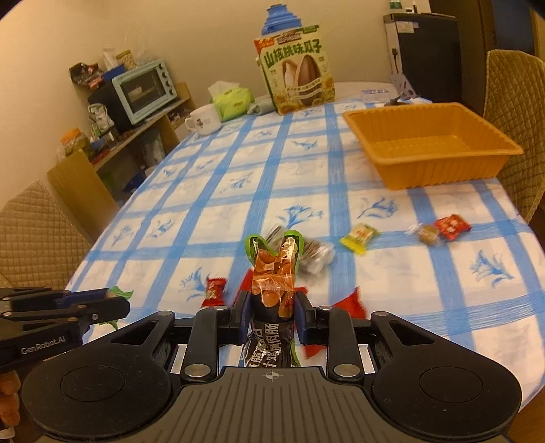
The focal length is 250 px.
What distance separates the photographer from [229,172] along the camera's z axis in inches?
20.18

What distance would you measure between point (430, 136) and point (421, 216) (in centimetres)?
25.8

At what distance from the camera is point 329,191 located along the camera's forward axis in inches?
14.97

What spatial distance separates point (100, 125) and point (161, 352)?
150.5cm

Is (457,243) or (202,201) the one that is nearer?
(457,243)

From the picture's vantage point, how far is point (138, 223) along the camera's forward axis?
475mm

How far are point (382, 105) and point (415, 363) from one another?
28.90 inches

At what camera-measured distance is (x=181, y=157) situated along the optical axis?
677 mm

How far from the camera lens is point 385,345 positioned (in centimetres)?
6.7

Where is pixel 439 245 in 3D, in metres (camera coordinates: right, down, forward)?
(0.198, 0.012, 0.255)

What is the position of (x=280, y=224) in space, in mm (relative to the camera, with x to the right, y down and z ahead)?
(11, -15, 354)

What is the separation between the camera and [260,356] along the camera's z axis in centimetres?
12.2

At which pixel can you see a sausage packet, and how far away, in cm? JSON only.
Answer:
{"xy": [273, 283], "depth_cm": 13.2}

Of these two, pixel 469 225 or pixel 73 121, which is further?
pixel 73 121

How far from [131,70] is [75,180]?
680 mm

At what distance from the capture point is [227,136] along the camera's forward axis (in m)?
0.691

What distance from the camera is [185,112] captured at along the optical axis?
1.443m

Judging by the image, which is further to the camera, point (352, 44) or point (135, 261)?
point (352, 44)
